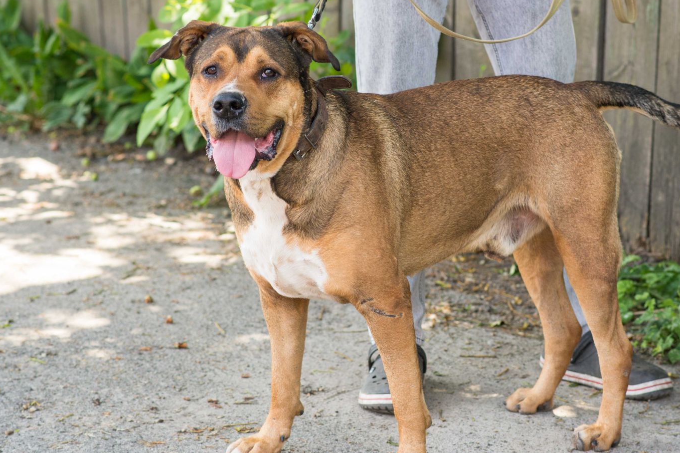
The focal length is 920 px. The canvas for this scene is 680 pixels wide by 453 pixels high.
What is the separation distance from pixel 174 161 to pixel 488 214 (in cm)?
476

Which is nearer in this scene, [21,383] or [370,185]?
[370,185]

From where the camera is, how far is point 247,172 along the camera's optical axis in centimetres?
305

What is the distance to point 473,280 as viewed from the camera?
557 cm

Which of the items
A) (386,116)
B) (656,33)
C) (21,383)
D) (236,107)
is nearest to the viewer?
(236,107)

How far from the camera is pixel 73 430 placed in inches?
150

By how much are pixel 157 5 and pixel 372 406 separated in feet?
19.0

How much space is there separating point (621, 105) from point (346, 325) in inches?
78.0

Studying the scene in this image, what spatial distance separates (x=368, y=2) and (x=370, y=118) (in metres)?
0.75

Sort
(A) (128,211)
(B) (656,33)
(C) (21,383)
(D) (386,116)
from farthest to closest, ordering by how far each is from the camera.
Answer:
(A) (128,211), (B) (656,33), (C) (21,383), (D) (386,116)

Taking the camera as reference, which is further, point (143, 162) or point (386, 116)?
point (143, 162)

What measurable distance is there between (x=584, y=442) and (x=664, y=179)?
2.25 meters

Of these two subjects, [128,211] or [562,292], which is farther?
[128,211]

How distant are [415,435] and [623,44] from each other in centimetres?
303

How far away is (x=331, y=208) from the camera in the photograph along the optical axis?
125 inches

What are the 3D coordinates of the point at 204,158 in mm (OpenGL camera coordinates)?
(-1148, 579, -7894)

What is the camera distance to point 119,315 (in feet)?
16.6

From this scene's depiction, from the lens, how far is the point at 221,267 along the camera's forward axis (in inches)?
227

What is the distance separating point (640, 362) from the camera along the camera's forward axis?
13.4ft

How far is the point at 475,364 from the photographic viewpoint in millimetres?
4481

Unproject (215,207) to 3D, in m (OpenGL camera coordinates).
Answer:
(-0.93, 0.15, -6.95)

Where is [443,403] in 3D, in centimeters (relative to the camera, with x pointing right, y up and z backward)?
(46, -79, -408)

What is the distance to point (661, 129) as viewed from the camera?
5243 mm
